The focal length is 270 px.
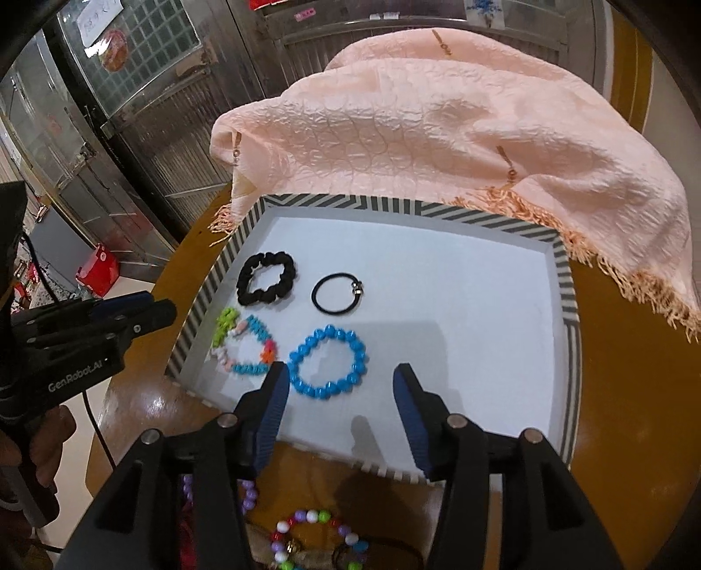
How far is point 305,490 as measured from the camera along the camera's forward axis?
0.163 metres

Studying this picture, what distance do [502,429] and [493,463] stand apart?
12.8 cm

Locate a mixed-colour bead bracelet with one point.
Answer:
(311,515)

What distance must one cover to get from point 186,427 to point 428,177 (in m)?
0.386

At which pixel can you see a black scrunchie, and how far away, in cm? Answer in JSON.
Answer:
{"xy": [285, 263], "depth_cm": 26.0}

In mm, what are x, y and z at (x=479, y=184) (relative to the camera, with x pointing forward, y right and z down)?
(274, 173, -140)

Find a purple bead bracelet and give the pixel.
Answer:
(250,491)

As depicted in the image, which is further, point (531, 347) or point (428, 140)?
point (428, 140)

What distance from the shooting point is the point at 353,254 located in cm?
26.0

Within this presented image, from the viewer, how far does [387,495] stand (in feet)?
0.496

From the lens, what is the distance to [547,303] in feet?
0.627

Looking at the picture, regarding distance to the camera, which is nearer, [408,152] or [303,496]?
[303,496]

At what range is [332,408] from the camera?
19.2cm

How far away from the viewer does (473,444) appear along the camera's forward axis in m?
0.062

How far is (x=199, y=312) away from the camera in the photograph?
0.766ft

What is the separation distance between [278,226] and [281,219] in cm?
1.1

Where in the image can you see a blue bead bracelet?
(357, 351)

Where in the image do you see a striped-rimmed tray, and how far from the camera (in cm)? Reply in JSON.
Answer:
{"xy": [394, 206], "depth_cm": 24.8}

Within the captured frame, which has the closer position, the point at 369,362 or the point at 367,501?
the point at 367,501

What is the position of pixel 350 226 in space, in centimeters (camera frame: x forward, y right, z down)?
(27.9, 1.2, -7.7)

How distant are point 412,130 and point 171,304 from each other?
0.923 feet

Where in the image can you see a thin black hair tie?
(313,294)

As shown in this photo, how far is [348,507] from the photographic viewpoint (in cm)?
15.1
